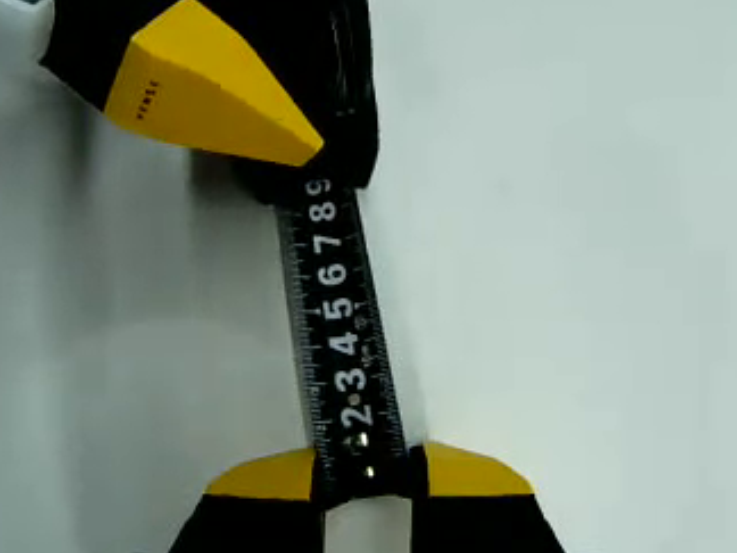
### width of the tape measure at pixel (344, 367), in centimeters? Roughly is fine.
2 cm

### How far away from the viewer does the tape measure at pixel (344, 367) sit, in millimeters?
114 mm

